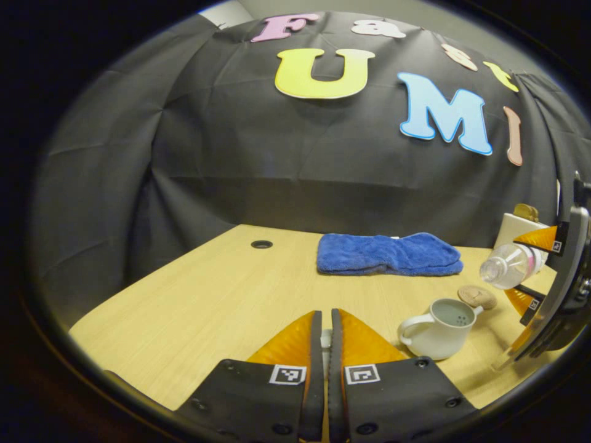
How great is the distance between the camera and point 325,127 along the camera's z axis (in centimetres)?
52.9

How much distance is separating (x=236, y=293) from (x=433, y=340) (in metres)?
0.289

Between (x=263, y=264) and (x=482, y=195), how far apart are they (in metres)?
0.765

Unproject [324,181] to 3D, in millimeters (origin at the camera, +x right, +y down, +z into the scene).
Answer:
(83, -136, 574)

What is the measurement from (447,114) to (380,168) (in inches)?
14.20

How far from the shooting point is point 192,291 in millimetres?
286

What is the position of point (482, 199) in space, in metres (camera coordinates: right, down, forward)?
(0.664, -0.100, 0.463)

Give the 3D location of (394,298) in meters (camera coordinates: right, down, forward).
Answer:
(0.165, 0.151, 0.283)

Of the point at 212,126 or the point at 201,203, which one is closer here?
the point at 212,126

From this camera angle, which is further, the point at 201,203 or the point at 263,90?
the point at 201,203

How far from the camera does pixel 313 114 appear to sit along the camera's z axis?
0.522m

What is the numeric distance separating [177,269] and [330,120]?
1.978 feet

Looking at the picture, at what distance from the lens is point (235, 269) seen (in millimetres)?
384

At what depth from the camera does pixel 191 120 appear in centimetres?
55.5

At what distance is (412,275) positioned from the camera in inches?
14.03

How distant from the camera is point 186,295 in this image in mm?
274

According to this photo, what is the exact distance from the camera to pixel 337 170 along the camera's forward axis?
1.830ft

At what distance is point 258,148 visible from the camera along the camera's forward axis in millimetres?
572

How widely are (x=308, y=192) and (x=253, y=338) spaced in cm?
48.2

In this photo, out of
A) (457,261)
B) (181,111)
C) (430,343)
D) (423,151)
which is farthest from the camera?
(181,111)

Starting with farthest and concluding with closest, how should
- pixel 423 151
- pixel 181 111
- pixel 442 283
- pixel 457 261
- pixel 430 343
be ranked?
1. pixel 181 111
2. pixel 423 151
3. pixel 457 261
4. pixel 442 283
5. pixel 430 343

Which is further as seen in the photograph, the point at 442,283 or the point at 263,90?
the point at 263,90

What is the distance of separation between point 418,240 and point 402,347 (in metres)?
0.408
